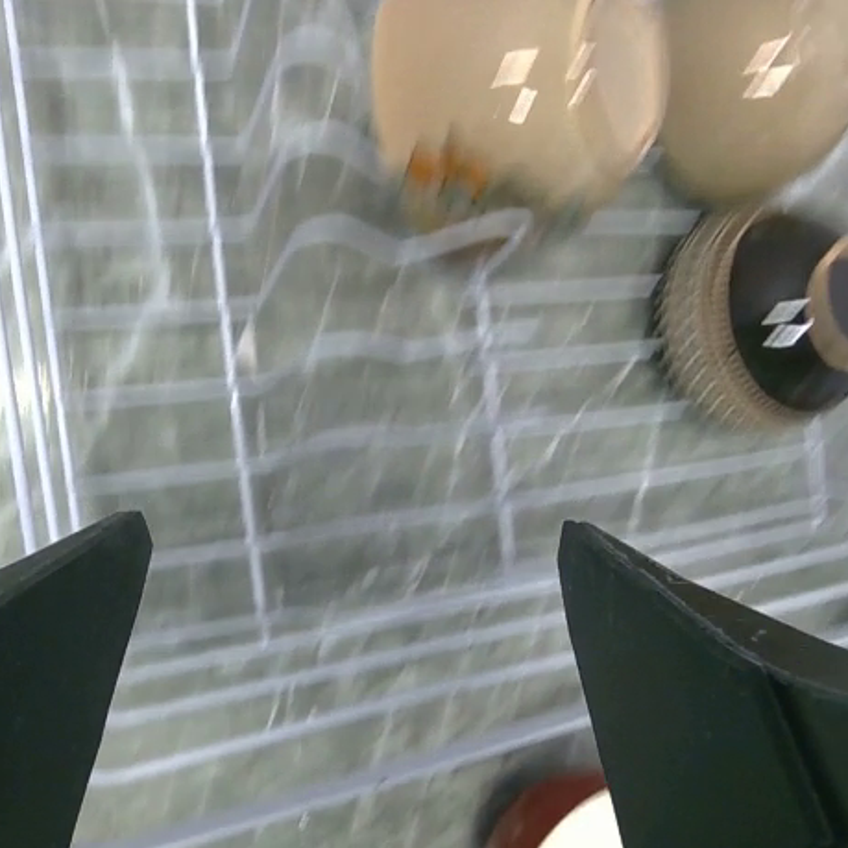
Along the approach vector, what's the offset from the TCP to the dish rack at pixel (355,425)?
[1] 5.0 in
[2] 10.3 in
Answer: [1]
